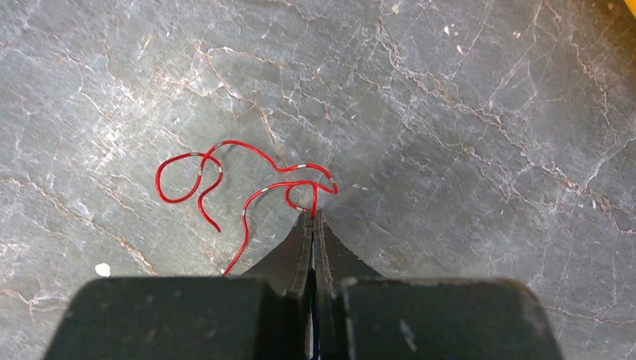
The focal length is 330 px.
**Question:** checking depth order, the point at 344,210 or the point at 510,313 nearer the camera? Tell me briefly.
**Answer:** The point at 510,313, it seems.

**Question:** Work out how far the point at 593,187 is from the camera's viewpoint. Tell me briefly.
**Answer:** Looks like 16.7 cm.

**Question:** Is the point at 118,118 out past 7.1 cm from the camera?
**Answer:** yes

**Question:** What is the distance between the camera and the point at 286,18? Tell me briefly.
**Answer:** Close to 14.1 cm.

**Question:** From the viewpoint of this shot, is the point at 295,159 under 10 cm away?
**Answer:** no

